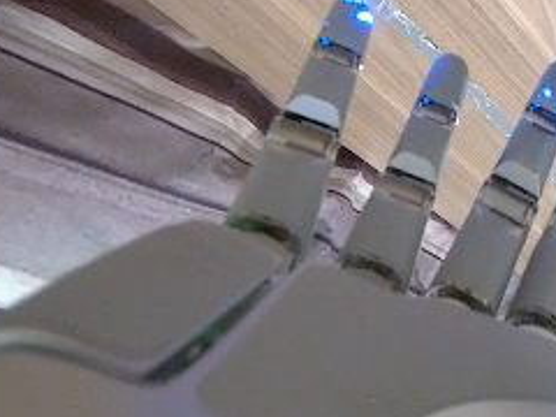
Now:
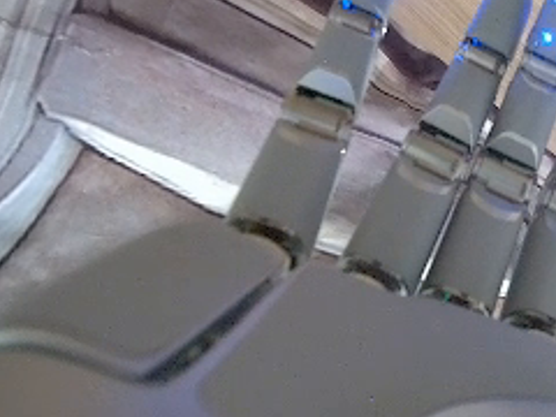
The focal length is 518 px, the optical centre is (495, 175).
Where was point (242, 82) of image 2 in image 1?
[60, 160]
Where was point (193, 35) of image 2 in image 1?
out of view
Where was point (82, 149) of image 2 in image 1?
out of view
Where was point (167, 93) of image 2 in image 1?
out of view
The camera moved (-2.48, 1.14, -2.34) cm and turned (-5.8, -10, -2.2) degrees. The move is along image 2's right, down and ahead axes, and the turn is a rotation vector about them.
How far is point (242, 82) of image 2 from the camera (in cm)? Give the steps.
Match in image 1: (60, 160)
Lens distortion: small, but non-square pixels can throw off triangulation
Depth ≈ 42.5 cm
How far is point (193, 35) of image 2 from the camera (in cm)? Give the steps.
Match in image 1: out of view, so can't triangulate
Depth ≈ 39.9 cm
